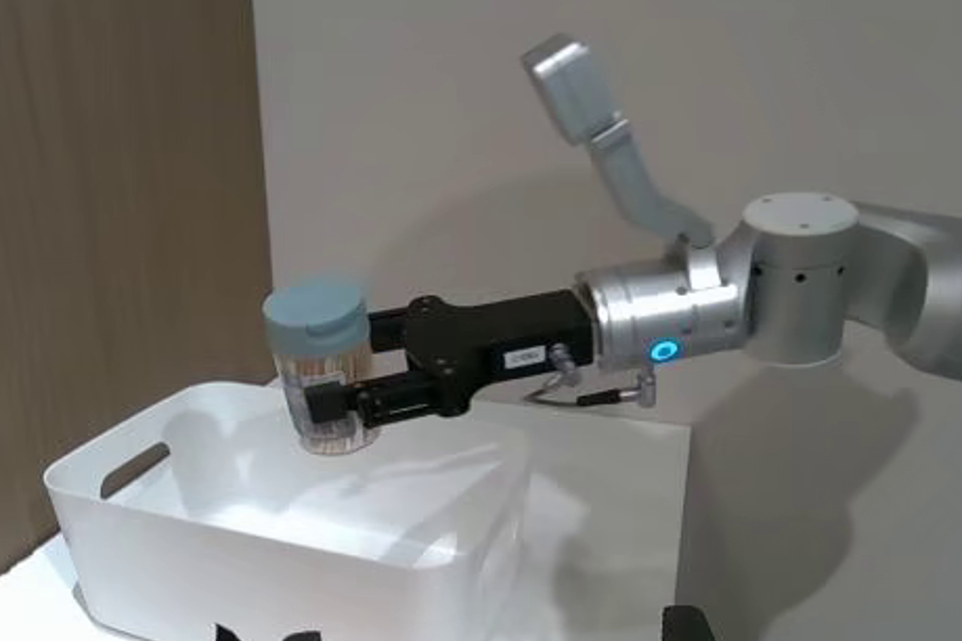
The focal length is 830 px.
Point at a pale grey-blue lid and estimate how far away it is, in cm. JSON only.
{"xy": [319, 315], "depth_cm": 40.0}
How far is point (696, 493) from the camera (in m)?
0.933
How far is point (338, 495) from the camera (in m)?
0.690
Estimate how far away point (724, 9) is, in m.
0.736
